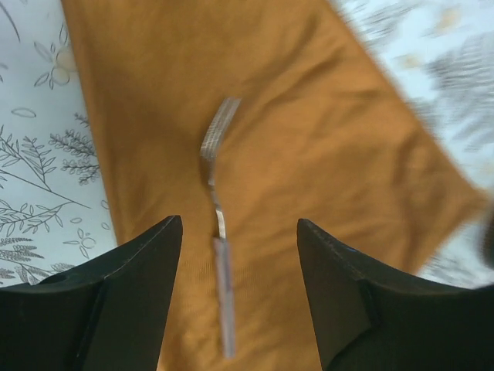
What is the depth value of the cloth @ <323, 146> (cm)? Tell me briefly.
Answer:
It's about 23.2cm away.
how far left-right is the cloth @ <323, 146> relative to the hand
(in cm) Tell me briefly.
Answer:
Around 6.4cm to the right.
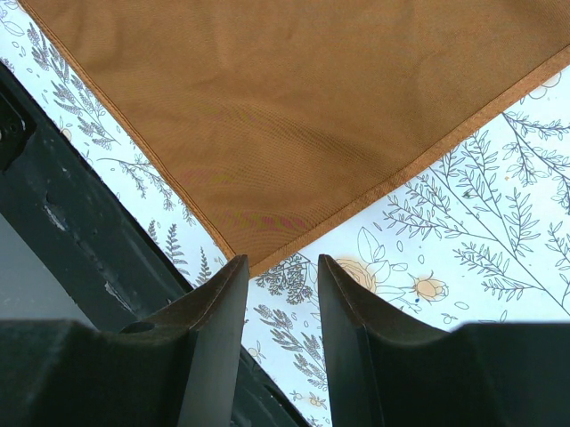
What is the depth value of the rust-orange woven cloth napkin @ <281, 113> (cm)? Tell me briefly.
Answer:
It's about 22.3cm away.
